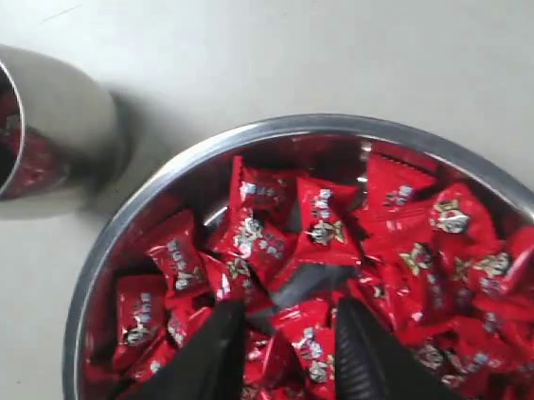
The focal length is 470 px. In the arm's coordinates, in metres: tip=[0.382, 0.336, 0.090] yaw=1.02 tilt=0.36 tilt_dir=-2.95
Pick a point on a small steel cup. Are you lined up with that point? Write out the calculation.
Small steel cup: pixel (58, 146)
Where the gripper would land: (335, 264)
Offset right in the image ≈ -0.101 m
Offset up in the image ≈ 0.047 m
Image right, in the arm's axes = (cos(yaw), sin(yaw)) = (cos(1.02), sin(1.02)) = (0.523, 0.852)
Image up, in the arm's axes = (-sin(yaw), cos(yaw)) = (-0.852, 0.523)
Move = offset right * image right + offset up * image up = -0.101 * (0.523, 0.852) + 0.047 * (-0.852, 0.523) = (-0.093, -0.061) m
New position = tip + move = (0.382, 0.336) + (-0.093, -0.061) = (0.289, 0.275) m
Length of the move = sqrt((-0.093)^2 + (-0.061)^2) = 0.111 m
Lined up (within 0.02 m)? 0.111 >= 0.02, so no
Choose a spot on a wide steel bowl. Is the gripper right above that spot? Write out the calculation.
Wide steel bowl: pixel (194, 180)
Where the gripper would land: (335, 264)
Offset right in the image ≈ -0.060 m
Offset up in the image ≈ 0.035 m
Image right, in the arm's axes = (cos(yaw), sin(yaw)) = (cos(1.02), sin(1.02)) = (0.523, 0.852)
Image up, in the arm's axes = (-sin(yaw), cos(yaw)) = (-0.852, 0.523)
Move = offset right * image right + offset up * image up = -0.060 * (0.523, 0.852) + 0.035 * (-0.852, 0.523) = (-0.061, -0.033) m
New position = tip + move = (0.382, 0.336) + (-0.061, -0.033) = (0.321, 0.303) m
Length of the move = sqrt((-0.061)^2 + (-0.033)^2) = 0.069 m
Lined up (within 0.02 m)? 0.069 >= 0.02, so no
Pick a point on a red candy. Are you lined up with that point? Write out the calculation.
Red candy: pixel (169, 243)
Where the gripper would land: (335, 264)
Offset right in the image ≈ -0.075 m
Offset up in the image ≈ 0.006 m
Image right, in the arm's axes = (cos(yaw), sin(yaw)) = (cos(1.02), sin(1.02)) = (0.523, 0.852)
Image up, in the arm's axes = (-sin(yaw), cos(yaw)) = (-0.852, 0.523)
Move = offset right * image right + offset up * image up = -0.075 * (0.523, 0.852) + 0.006 * (-0.852, 0.523) = (-0.044, -0.061) m
New position = tip + move = (0.382, 0.336) + (-0.044, -0.061) = (0.338, 0.275) m
Length of the move = sqrt((-0.044)^2 + (-0.061)^2) = 0.075 m
Lined up (within 0.02 m)? 0.075 >= 0.02, so no
